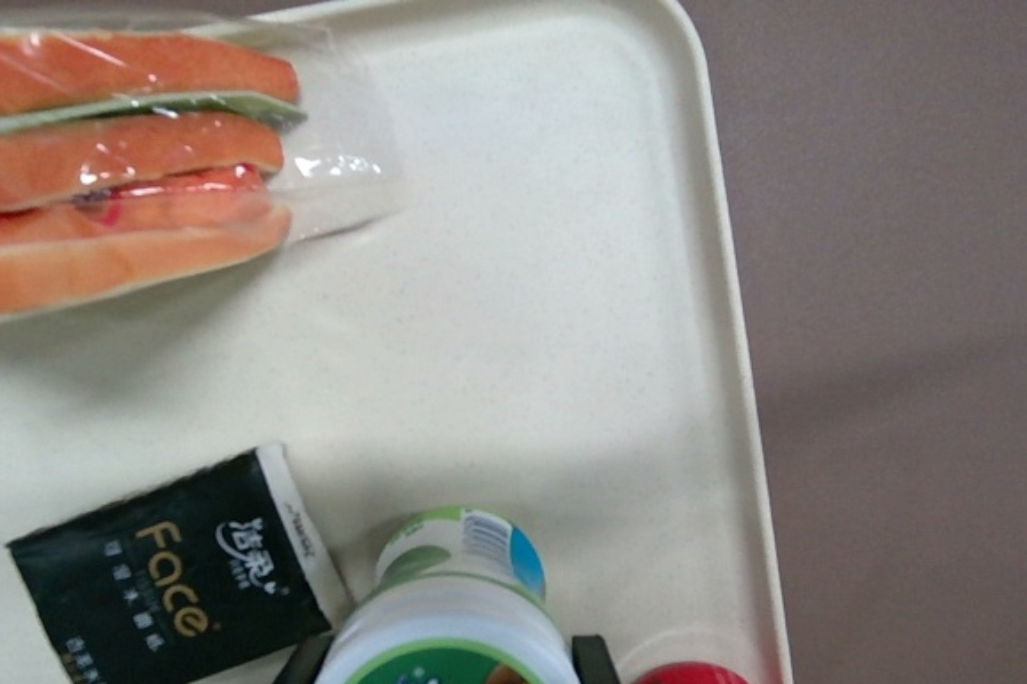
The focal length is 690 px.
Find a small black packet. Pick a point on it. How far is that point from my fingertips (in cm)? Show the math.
Where the fingertips would meet: pixel (458, 662), depth ≈ 15.5 cm
Small black packet: pixel (199, 576), depth ≈ 17.9 cm
Forward = object depth − fingertip depth = 17.9 − 15.5 = 2.4 cm
Right of the fingertips ≈ -6.9 cm
Down from the fingertips ≈ -1.4 cm
Straight-line distance = √(forward² + right² + down²) = √(2.4² + (-6.9)² + (-1.4)²) = 7.4 cm
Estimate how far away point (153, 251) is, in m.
0.14
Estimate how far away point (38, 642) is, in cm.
20.9
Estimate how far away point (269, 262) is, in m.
0.20
